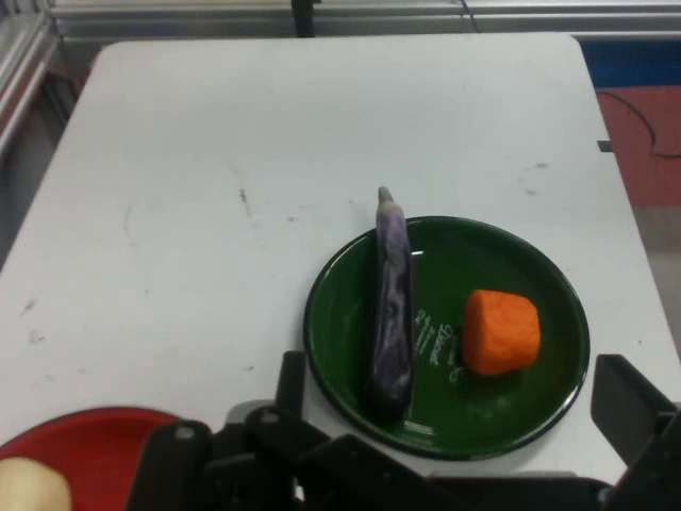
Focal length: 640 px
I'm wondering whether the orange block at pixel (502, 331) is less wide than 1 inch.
no
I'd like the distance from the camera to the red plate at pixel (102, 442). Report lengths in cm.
46.9 centimetres
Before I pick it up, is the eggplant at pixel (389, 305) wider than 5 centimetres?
no
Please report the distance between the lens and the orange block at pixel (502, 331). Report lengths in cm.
47.4 centimetres
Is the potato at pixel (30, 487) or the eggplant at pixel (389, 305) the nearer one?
the potato
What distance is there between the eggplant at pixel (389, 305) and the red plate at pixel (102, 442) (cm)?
23.5 centimetres
